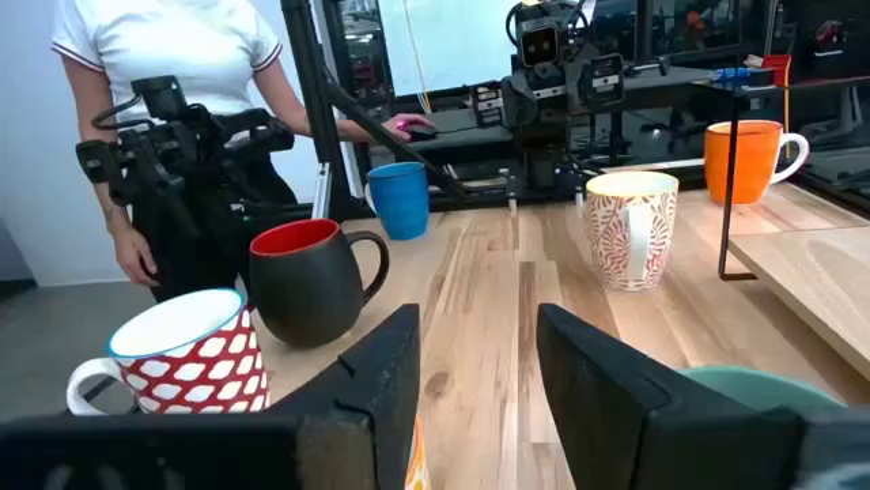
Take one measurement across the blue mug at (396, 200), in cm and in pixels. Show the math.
Actual span ≈ 9.3 cm
Opposite edges: (367, 200), (428, 200)
Apparent span = 428 - 367 = 61 px
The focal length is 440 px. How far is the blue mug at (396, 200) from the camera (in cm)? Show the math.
Distance from the camera = focal length · actual span / apparent span = 440 · 9.3 / 61 = 67.1 cm
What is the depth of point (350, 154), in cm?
81.4
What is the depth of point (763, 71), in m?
2.22
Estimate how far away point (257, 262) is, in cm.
38.7
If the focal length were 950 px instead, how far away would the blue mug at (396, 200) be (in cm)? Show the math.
Distance from the camera = focal length · actual span / apparent span = 950 · 9.3 / 61 = 144.8 cm
